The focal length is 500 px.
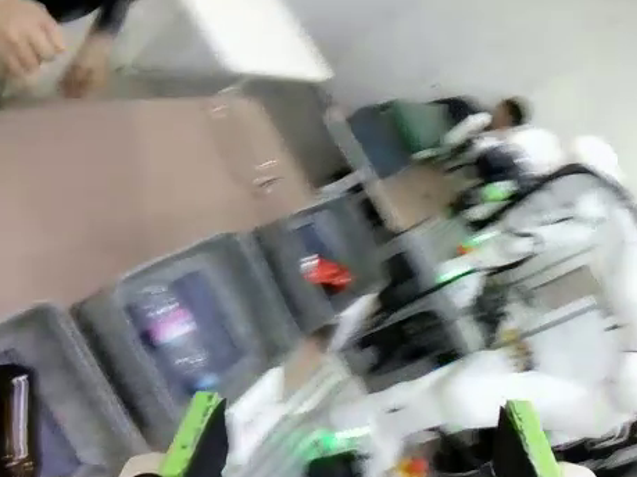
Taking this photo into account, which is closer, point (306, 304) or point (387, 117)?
point (306, 304)

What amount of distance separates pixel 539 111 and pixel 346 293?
2.975 m

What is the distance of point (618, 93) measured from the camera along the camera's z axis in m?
3.088

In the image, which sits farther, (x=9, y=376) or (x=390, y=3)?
(x=390, y=3)

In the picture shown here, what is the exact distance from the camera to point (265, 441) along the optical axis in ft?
3.053

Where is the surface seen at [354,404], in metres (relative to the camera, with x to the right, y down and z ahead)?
(0.082, 0.376, 1.098)

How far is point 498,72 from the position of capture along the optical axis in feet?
11.360

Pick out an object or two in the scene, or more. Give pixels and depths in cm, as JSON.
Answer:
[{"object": "red can", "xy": [326, 272], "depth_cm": 102.5}]

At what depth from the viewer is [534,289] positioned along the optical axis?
2.741 metres

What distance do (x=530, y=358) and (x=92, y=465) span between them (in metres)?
1.934

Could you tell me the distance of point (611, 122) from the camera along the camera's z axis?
316.7 centimetres

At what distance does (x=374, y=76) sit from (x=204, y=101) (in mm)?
3092

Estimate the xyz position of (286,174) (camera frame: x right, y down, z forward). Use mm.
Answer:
(-75, -152, 1174)

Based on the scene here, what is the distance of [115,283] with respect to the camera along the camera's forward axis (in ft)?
1.823

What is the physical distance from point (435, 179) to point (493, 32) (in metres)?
1.518

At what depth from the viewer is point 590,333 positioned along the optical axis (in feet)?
6.136

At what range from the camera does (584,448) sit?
5.980 feet
